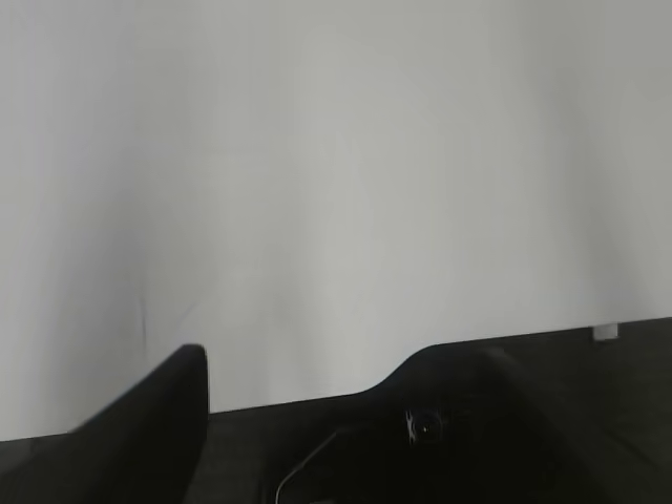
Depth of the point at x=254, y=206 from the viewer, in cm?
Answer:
about 35.9 centimeters
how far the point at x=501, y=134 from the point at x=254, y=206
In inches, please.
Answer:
about 7.9 inches
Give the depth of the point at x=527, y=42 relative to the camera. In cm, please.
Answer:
about 43.4 centimeters
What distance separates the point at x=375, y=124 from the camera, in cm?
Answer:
about 39.1 centimeters
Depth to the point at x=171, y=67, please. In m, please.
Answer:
about 0.379 meters
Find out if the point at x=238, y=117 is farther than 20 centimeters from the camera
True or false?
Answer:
true
